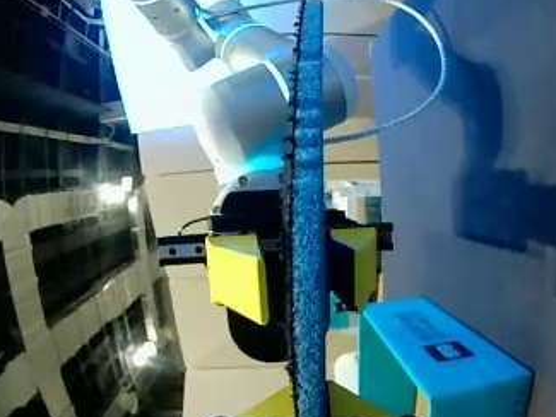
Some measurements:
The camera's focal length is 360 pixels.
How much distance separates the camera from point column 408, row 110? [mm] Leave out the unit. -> 720
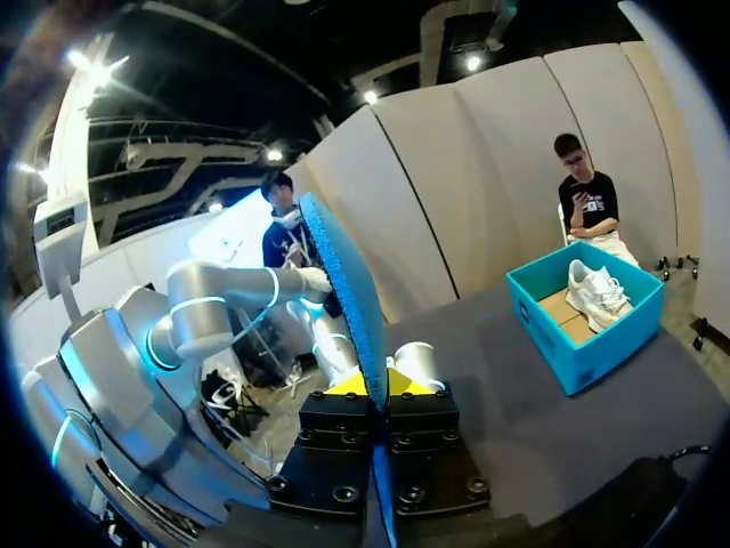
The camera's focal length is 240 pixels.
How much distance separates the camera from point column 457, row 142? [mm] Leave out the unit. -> 1420
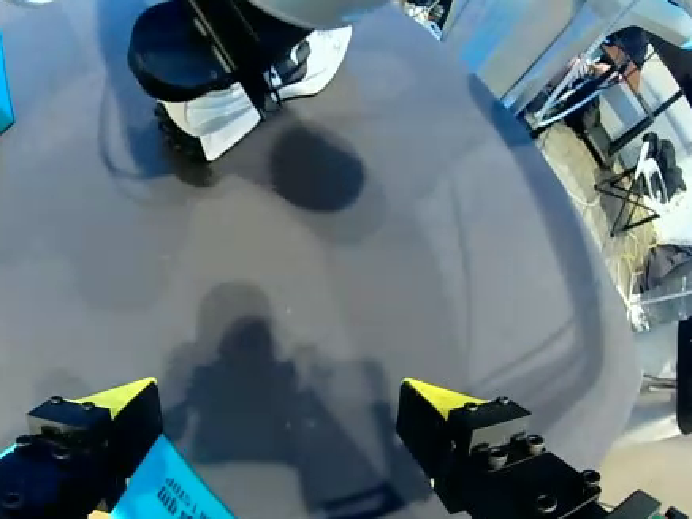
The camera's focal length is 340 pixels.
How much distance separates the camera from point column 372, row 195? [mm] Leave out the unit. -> 362
